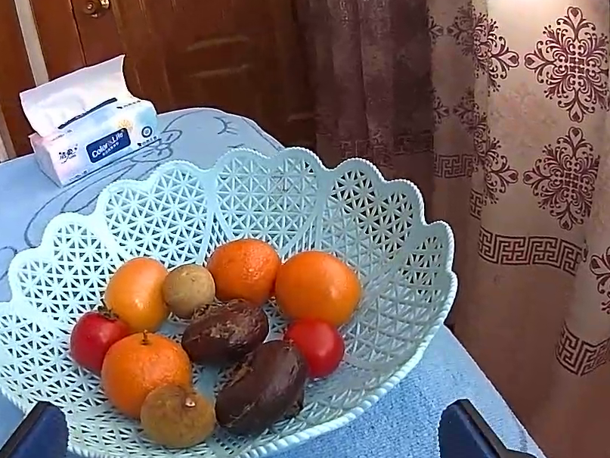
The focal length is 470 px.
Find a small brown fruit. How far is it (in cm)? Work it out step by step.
Location: (176, 416)
Edges: (140, 416), (215, 416)
Size in the image = 215 − 140 = 75 px
Physical size ≈ 2.8 cm
Distance from the camera = focal length × physical size ÷ size in the image = 470 × 2.8 ÷ 75 = 17.5 cm
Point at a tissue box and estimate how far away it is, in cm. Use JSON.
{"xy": [109, 133], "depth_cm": 45.1}
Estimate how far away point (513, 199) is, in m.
0.565
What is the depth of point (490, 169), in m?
0.568
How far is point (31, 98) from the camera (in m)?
0.422
